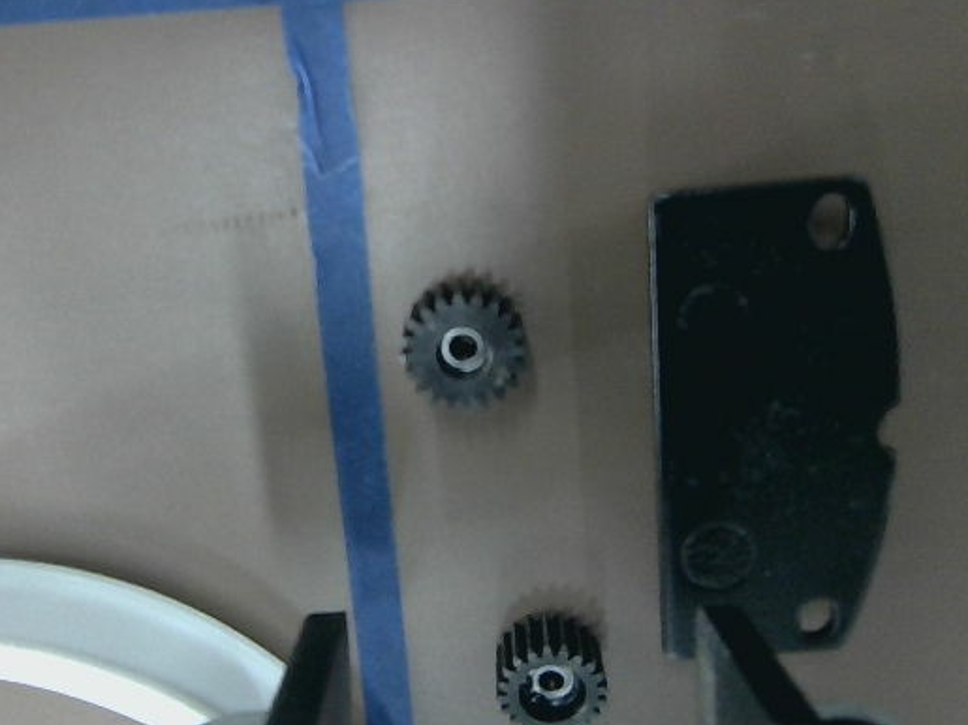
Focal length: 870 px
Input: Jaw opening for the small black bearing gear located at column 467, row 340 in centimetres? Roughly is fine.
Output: 2 centimeters
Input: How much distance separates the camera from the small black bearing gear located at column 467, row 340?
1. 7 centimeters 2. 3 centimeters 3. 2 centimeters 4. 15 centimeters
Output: 4. 15 centimeters
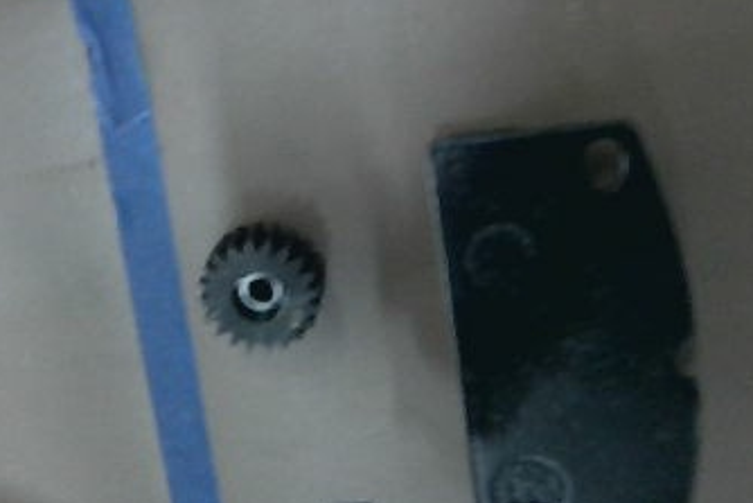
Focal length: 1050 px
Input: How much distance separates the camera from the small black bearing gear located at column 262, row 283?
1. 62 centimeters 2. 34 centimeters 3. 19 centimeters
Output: 3. 19 centimeters
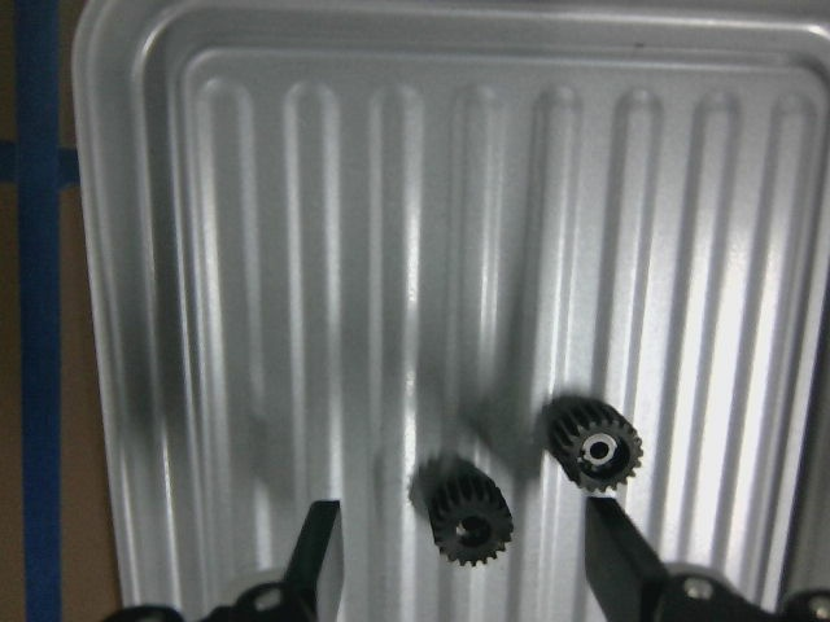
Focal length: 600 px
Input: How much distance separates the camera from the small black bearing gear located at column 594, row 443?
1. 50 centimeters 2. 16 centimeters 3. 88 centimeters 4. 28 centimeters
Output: 2. 16 centimeters
